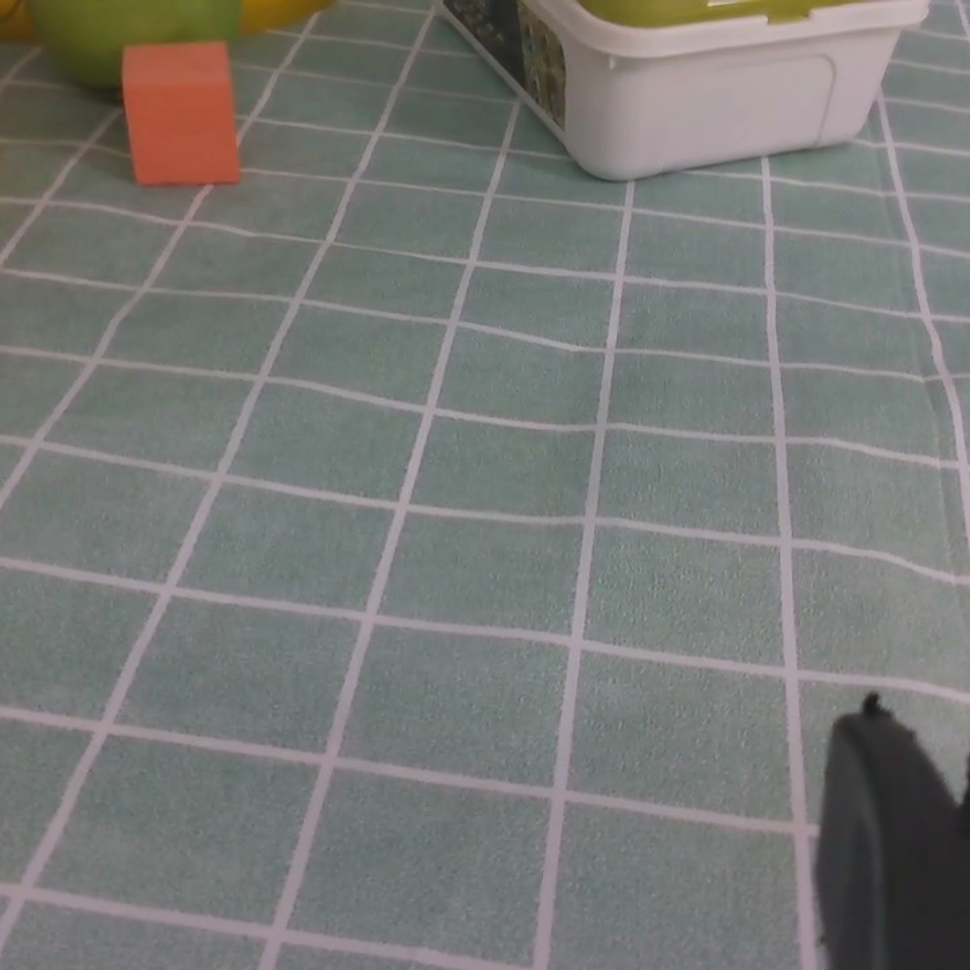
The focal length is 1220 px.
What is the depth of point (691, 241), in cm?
41.1
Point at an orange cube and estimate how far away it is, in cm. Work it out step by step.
Position in the image: (177, 82)
Edges: (127, 118), (233, 109)
Size in pixels = √((233 − 127)² + (118 − 109)²) = 106 px
Physical size ≈ 3.5 cm
Depth = focal length × physical size / size in pixels = 1220 × 3.5 / 106 = 40.3 cm
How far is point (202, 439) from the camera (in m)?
0.325
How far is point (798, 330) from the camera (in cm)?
37.4
